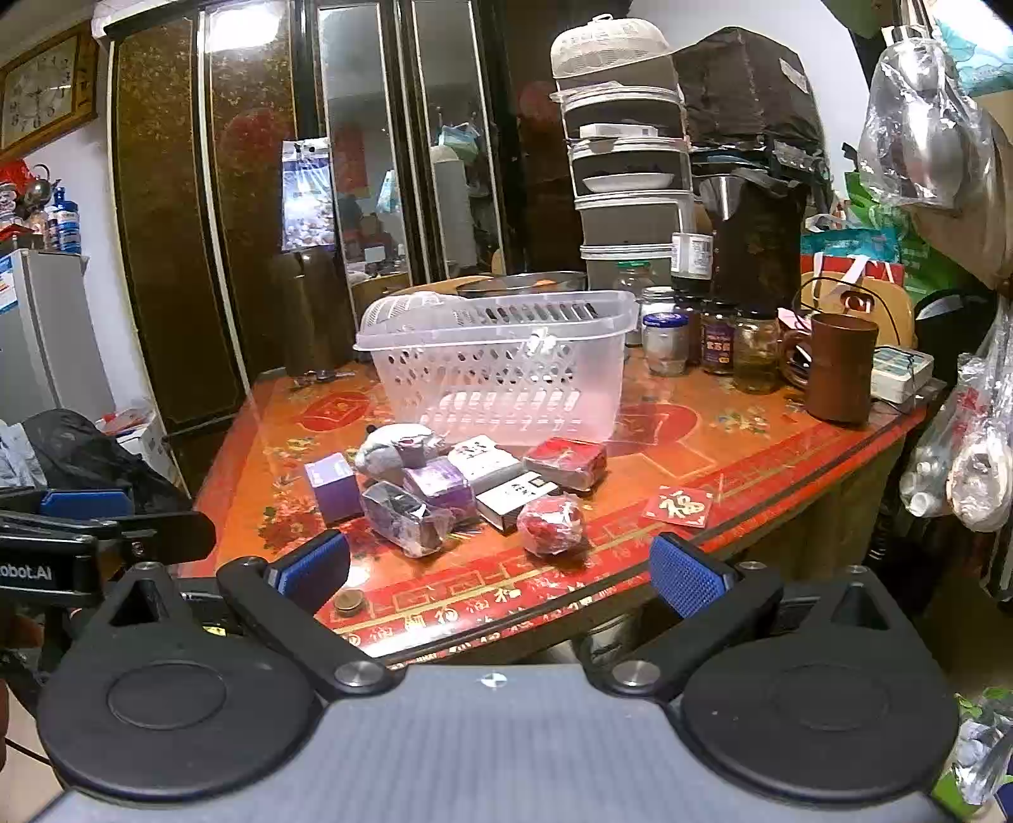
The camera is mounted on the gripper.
- If the frame were rotated by one half-turn, where would the grey plush toy @ (396, 450) sit relative to the dark red pack @ (567, 463), right or left?
- right
- In the camera image, which way should you not move to go from the brown cup @ (843, 368) toward the coin @ (350, 600), right or left?
- right
- In the camera image, the brown cup @ (843, 368) is absent from which side of the red wrapped ball @ (551, 523): right or left?
- left
- In the picture, if the red wrapped ball @ (551, 523) slid a little to the right, would the sideways gap between the red wrapped ball @ (551, 523) and the coin @ (350, 600) widen?
- yes
